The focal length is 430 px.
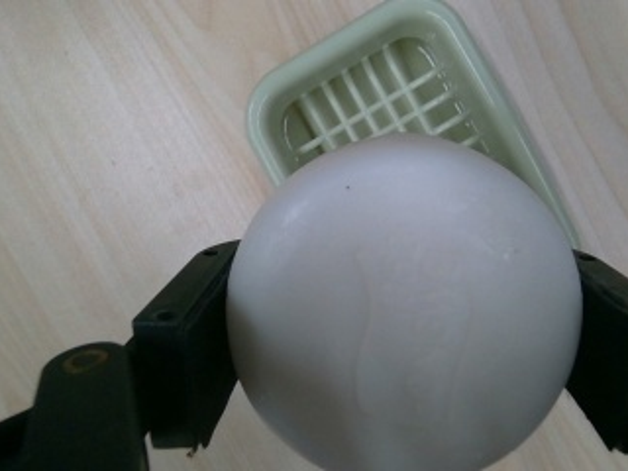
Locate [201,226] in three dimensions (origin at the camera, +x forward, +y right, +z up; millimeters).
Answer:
(191, -49, 4)

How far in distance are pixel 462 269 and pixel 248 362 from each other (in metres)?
0.041

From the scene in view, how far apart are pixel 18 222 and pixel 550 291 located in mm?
218

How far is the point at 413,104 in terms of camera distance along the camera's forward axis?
162 mm

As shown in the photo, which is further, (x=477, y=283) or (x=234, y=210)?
(x=234, y=210)

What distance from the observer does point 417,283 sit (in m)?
0.067

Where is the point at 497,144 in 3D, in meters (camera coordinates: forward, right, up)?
(0.153, 0.068, 0.034)

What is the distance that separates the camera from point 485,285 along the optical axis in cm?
6.6

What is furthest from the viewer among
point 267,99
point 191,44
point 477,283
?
point 191,44

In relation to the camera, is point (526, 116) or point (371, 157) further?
point (526, 116)

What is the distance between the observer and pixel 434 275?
66 millimetres

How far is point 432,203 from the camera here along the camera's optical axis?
0.220 ft

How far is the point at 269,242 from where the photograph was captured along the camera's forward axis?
73 mm

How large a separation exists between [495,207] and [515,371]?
0.089 ft

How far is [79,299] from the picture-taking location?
0.662 ft

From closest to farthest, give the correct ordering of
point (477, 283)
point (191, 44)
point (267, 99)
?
1. point (477, 283)
2. point (267, 99)
3. point (191, 44)

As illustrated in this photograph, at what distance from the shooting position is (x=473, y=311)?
0.217 feet

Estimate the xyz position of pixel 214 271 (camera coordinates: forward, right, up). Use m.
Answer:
(0.084, -0.019, -0.007)

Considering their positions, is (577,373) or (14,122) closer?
(577,373)

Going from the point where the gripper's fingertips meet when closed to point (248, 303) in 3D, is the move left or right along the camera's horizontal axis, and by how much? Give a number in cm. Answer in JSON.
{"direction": "left", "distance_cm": 2.9}

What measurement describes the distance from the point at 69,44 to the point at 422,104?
153 mm

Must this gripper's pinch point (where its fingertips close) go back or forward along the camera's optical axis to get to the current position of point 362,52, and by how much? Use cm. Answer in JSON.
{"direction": "forward", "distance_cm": 3.8}

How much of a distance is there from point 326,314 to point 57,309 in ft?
0.590

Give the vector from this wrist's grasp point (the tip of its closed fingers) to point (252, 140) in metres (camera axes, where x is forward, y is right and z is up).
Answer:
(0.043, -0.040, 0.040)

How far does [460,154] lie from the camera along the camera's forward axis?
0.073 meters

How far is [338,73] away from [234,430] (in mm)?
162

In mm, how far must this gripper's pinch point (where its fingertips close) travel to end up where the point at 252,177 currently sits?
93
